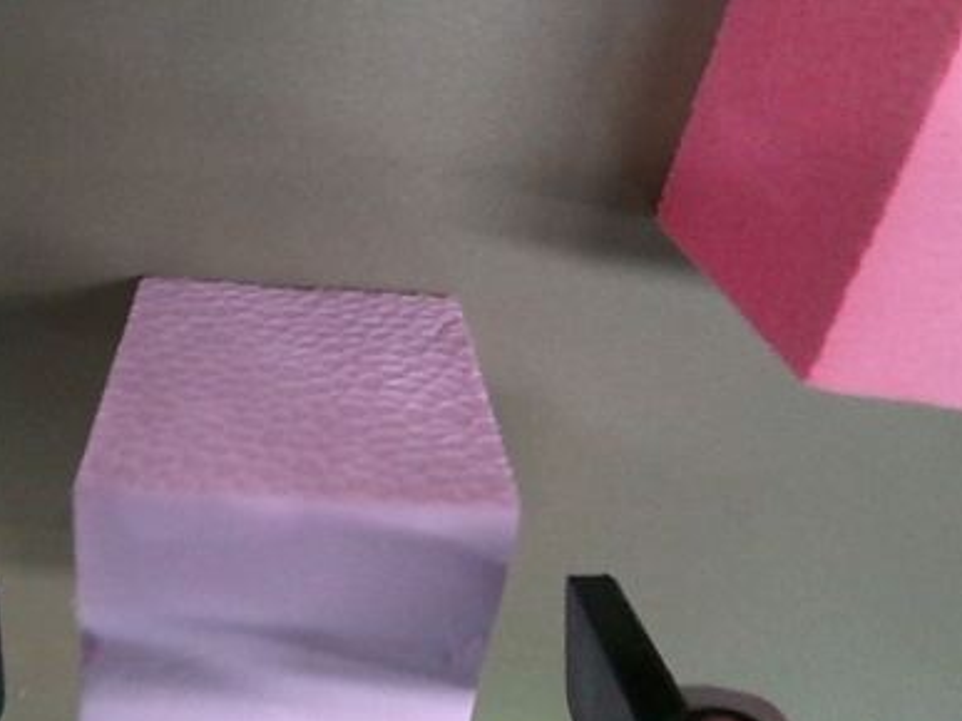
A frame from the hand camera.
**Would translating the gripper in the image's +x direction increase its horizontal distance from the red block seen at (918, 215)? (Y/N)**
N

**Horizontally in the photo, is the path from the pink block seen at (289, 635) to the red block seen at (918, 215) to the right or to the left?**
right

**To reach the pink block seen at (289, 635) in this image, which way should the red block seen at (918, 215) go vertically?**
down

